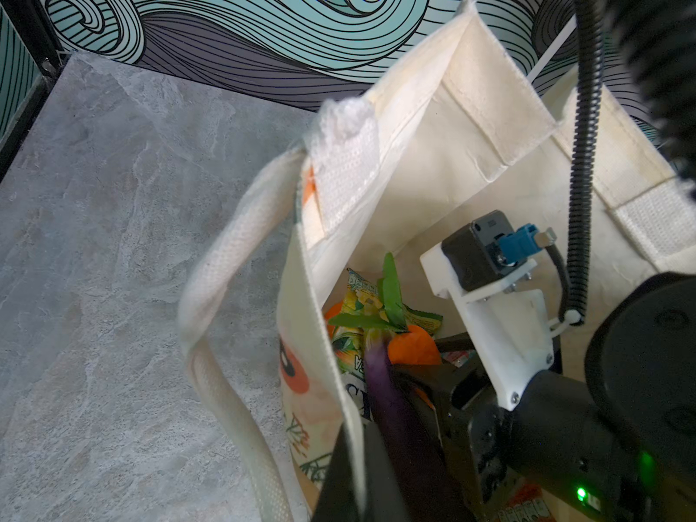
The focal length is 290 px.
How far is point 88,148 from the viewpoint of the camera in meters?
0.38

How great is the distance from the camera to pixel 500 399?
15.1 cm

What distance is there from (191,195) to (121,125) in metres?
0.14

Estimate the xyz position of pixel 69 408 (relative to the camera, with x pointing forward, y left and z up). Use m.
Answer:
(0.269, 0.253, -0.125)

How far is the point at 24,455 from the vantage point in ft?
0.81

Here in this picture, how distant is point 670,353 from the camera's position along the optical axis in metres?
0.08

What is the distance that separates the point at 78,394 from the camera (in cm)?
27.5

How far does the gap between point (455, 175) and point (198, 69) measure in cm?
49.8

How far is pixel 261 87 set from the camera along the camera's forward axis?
1.693 feet

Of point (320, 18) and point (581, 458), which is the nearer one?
point (581, 458)

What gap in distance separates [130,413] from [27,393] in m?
0.09

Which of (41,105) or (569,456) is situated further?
(41,105)

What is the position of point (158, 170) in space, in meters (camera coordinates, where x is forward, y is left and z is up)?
(0.396, 0.249, 0.111)

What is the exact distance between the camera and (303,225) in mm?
88

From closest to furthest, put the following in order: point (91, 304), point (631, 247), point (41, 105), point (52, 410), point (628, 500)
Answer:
point (628, 500) → point (631, 247) → point (52, 410) → point (91, 304) → point (41, 105)

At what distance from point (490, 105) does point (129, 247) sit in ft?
1.25

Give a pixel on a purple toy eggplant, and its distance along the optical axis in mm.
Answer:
(380,388), 244 mm

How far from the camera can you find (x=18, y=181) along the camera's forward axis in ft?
1.11
